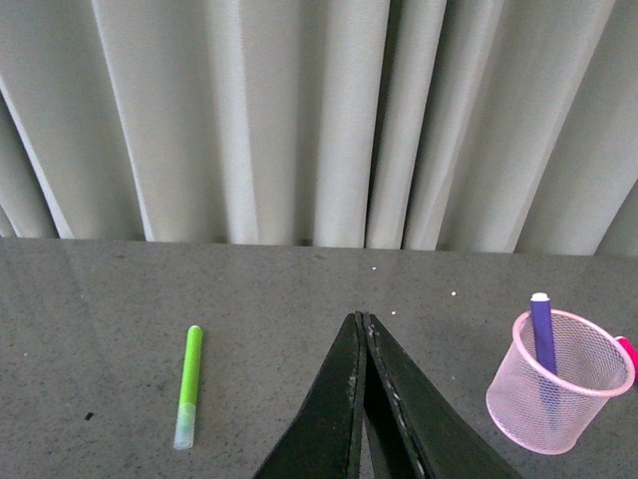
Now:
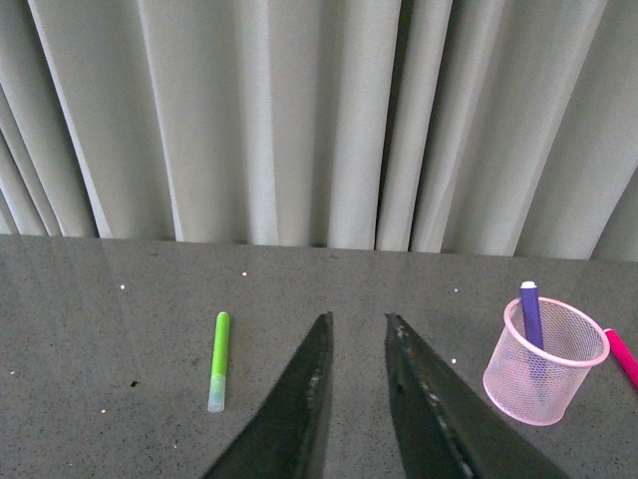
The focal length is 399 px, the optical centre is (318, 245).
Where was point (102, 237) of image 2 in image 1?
[62, 237]
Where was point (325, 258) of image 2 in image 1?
[310, 259]
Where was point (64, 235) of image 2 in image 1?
[18, 235]
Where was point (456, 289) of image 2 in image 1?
[453, 292]
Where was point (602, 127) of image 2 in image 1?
[614, 112]
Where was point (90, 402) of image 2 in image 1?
[35, 442]
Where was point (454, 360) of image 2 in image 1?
[453, 377]
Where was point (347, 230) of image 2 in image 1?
[335, 225]
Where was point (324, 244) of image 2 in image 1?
[310, 242]
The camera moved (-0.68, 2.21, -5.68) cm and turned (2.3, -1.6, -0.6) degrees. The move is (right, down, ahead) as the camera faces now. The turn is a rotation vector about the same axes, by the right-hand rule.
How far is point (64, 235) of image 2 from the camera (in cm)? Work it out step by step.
Match in image 1: (18, 235)
Lens distortion: small
With the camera's turn undone = (18, 235) rotated by (-2.3, 1.6, 0.6) degrees = (35, 248)
Parallax in x = 35 - 64 = -29 px
Pixels from centre = 35 - 318 = -283 px
Depth = (focal length * move right - pixels from centre * move ahead) / parallax = (399 * (-0.68) - (-283) * (-5.68)) / (-29) = (-271.32 - 1607.44) / (-29) = -1878.76 / (-29) = 64.8 cm
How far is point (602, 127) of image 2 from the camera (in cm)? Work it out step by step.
Match in image 1: (614, 112)
Lens distortion: small
With the camera's turn undone = (614, 112) rotated by (-2.3, 1.6, 0.6) degrees = (629, 130)
Parallax in x = 629 - 602 = 27 px
Pixels from centre = 629 - 318 = 311 px
Depth = (focal length * move right - pixels from centre * move ahead) / parallax = (399 * (-0.68) - 311 * (-5.68)) / 27 = (-271.32 - (-1766.48)) / 27 = 1495.16 / 27 = 55.4 cm
